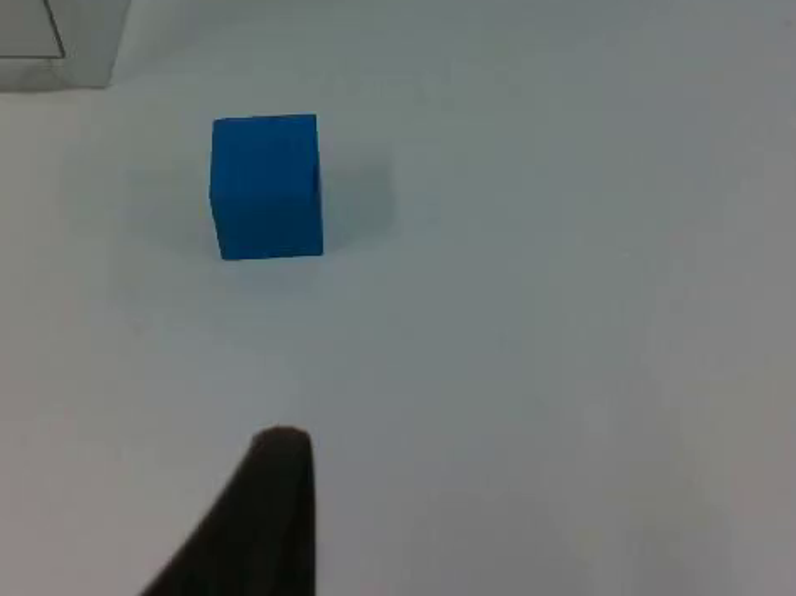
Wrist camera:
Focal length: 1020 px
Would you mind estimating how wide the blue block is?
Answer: 5.0 centimeters
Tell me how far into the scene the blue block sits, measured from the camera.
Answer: 47.4 centimeters
